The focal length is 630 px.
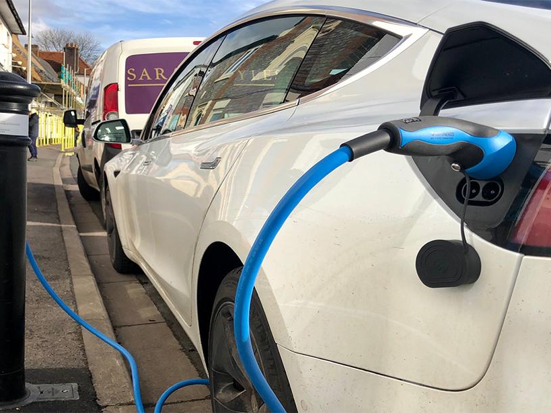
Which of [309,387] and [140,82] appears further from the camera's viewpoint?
[140,82]

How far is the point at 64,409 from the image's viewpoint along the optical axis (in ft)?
8.77

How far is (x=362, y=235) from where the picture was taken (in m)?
1.39

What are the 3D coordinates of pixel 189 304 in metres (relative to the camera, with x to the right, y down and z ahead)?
(-0.36, 0.41, 2.61)

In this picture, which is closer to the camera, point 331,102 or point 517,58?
point 517,58

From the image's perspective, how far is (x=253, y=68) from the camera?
2620mm

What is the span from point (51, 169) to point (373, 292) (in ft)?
50.5

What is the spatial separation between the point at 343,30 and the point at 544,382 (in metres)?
1.30

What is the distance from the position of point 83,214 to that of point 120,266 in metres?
3.85

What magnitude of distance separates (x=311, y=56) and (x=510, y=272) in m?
1.25

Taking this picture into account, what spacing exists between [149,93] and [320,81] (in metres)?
6.05

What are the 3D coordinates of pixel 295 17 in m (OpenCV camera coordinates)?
(0.08, -0.72, 2.39)

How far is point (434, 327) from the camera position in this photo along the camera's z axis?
4.08 ft

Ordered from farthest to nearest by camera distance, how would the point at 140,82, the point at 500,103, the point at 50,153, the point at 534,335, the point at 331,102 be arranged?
the point at 50,153
the point at 140,82
the point at 331,102
the point at 500,103
the point at 534,335

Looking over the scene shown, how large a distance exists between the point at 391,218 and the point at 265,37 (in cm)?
152

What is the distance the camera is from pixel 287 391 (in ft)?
5.33

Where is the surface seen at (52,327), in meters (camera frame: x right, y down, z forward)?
(-1.31, 0.71, 3.64)

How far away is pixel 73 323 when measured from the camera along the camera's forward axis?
3723 mm

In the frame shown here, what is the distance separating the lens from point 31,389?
2771 millimetres

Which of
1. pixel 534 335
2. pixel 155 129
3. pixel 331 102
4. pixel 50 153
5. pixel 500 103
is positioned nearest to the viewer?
pixel 534 335

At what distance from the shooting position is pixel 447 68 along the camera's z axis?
1.41 metres

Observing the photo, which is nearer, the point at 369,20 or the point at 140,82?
the point at 369,20

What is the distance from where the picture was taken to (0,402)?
8.50 feet
